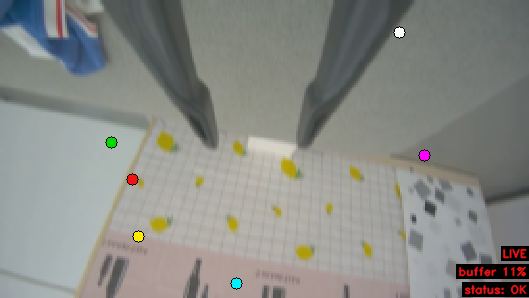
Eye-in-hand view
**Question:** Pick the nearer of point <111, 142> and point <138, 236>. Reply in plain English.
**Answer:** Point <138, 236>, it seems.

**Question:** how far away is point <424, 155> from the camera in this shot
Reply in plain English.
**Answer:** Point <424, 155> sits about 1.086 m away.

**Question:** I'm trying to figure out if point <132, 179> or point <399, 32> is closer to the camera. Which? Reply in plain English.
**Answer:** Point <399, 32>, it seems.

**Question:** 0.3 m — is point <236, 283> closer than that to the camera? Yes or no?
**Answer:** No.

